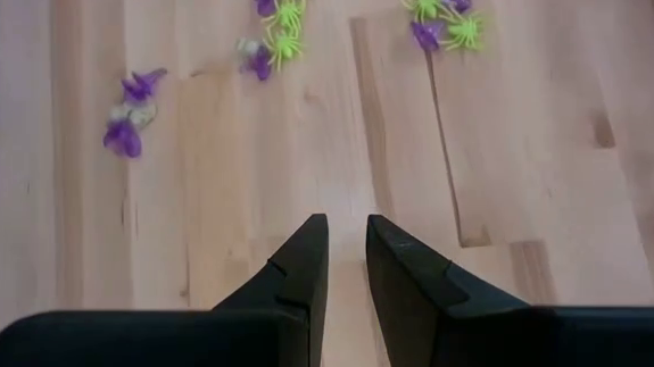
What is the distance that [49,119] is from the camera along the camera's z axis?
293 mm

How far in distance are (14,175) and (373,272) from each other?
33.5cm

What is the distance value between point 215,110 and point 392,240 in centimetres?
20.4

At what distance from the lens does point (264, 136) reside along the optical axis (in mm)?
245

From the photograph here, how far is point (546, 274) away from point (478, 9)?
0.516 feet

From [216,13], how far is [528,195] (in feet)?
0.792

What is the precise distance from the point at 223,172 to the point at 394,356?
0.192m

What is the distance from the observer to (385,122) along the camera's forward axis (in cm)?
22.7

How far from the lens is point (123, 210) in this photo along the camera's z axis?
265 mm

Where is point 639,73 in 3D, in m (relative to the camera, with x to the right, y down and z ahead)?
(0.167, -0.059, 0.197)

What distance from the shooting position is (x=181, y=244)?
0.251 metres

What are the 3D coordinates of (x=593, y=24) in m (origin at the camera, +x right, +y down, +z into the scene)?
(0.149, -0.089, 0.205)

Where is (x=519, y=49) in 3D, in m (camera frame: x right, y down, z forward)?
(0.112, -0.078, 0.213)

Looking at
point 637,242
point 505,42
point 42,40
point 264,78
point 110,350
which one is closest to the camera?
point 110,350

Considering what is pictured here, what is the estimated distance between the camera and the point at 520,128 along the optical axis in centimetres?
20.8

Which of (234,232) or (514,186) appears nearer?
(514,186)

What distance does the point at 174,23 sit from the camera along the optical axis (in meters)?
0.274

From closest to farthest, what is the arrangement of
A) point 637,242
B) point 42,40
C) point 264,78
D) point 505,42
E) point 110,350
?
point 110,350 → point 637,242 → point 505,42 → point 264,78 → point 42,40

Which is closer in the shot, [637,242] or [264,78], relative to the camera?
[637,242]

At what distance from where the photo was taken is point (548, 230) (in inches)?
7.84

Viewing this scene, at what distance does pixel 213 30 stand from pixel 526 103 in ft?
0.705

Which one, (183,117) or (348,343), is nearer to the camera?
(348,343)

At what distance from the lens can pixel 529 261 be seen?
0.200 meters
